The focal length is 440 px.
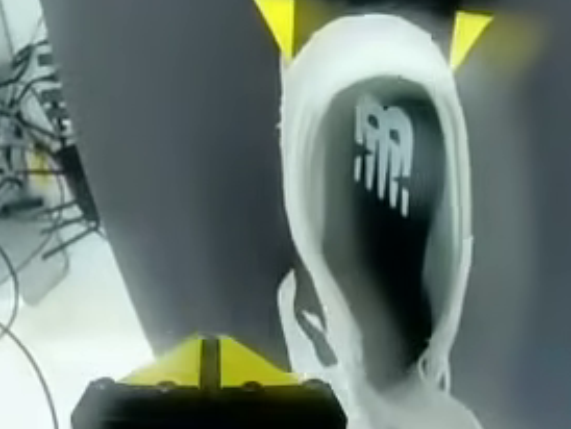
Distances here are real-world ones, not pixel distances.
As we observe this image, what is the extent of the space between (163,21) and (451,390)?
343 millimetres

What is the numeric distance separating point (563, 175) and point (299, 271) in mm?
191

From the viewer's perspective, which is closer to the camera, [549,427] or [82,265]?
[549,427]

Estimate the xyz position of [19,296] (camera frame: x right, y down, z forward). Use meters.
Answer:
(-0.589, 0.199, 0.853)

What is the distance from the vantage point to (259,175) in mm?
265

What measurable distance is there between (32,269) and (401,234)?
3.043ft

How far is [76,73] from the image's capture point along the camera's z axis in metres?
0.247

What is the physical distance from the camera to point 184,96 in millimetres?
249

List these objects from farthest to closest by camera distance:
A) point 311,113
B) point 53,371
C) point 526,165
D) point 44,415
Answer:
point 44,415, point 53,371, point 526,165, point 311,113

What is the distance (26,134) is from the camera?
90.1 cm

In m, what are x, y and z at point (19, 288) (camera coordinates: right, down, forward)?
(-0.583, 0.178, 0.845)

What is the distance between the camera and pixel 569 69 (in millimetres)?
225

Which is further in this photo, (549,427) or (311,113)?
(549,427)

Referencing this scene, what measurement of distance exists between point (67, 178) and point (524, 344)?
0.993m

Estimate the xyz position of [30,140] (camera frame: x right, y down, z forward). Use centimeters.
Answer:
(-60.6, -17.1, 91.5)

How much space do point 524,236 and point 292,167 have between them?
0.187 meters

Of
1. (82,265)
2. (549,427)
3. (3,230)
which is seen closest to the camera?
(549,427)

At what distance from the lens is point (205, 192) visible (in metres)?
0.271

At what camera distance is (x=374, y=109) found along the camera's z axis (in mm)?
203

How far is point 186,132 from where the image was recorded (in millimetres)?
257

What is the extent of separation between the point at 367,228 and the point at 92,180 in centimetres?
18.0

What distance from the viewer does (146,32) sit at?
23.5 cm

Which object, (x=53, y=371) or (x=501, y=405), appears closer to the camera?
(x=501, y=405)
